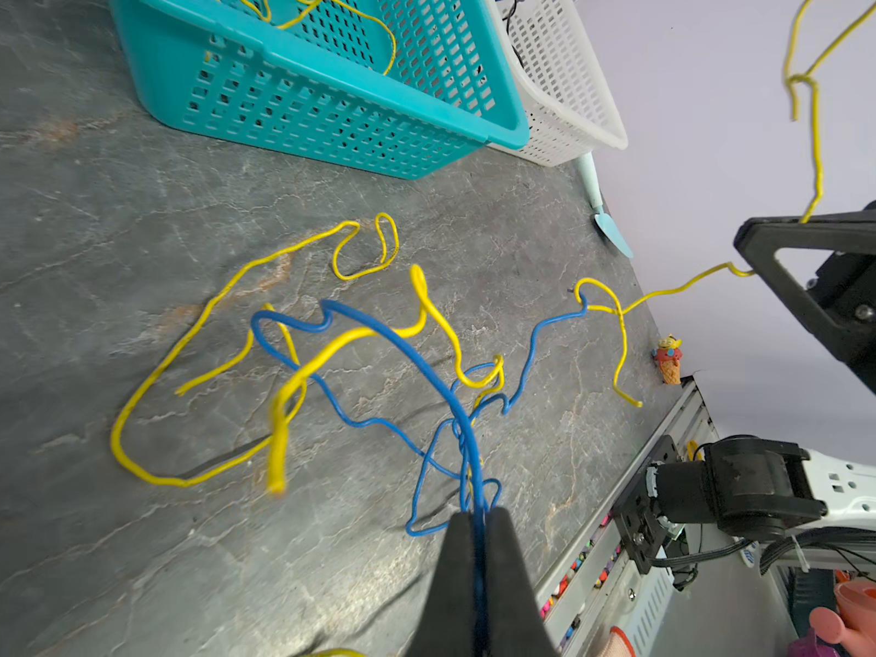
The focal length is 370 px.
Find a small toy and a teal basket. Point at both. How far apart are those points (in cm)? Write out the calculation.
Small toy: pixel (667, 354), depth: about 57.1 cm
Teal basket: pixel (295, 92), depth: about 19.5 cm
Difference across the image: about 42.6 cm
Depth difference = 57.1 - 19.5 = 37.6 cm
Straight-line distance = sqrt(difference across the image^2 + depth difference^2) = sqrt(42.6^2 + 37.6^2) = 56.8 cm
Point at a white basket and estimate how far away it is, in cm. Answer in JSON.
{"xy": [558, 37], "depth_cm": 54.1}
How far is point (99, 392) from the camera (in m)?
0.163
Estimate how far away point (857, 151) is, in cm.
51.5
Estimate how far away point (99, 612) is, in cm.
14.4
